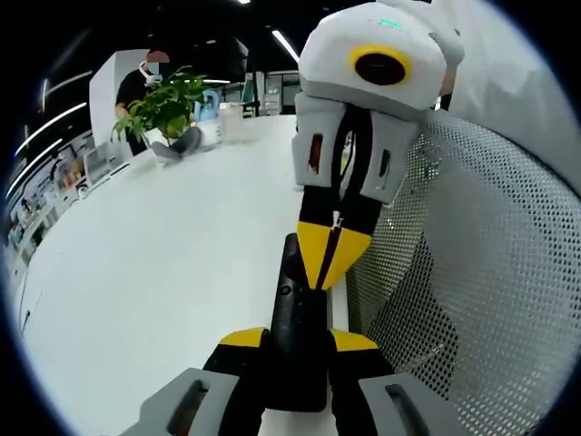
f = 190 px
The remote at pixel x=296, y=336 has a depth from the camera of 9.8 cm.
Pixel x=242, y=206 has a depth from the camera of 25.7 cm.
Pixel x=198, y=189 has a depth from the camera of 30.8 cm.
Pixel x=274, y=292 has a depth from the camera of 15.5 cm.
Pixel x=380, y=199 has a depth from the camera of 10.8 cm.
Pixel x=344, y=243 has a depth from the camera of 11.4 cm.
